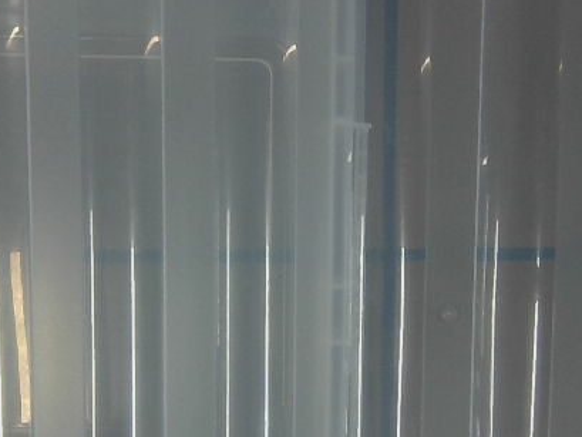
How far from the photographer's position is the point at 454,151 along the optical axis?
0.486 meters

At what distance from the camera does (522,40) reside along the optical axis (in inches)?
19.03

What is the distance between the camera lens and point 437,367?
0.492 meters

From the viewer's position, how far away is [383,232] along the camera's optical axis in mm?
488

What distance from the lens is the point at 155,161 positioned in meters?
0.478

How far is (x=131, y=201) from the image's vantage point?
1.572 ft

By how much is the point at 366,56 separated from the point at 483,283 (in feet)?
0.621

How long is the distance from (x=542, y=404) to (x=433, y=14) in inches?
11.97

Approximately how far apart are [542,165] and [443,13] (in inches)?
5.27

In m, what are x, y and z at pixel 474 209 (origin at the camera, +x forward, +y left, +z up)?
(0.488, -0.137, 0.006)

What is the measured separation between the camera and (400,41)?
1.583 ft

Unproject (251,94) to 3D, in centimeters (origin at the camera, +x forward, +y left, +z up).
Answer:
(47.6, 2.8, 8.8)

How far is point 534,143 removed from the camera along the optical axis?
1.596 ft

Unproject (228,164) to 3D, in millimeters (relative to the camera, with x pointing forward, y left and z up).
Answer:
(477, 44, 38)

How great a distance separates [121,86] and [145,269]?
0.429 ft

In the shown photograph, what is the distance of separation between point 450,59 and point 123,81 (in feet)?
0.771

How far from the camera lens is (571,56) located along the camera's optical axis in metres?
0.484

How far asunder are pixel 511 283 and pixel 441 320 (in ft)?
0.195
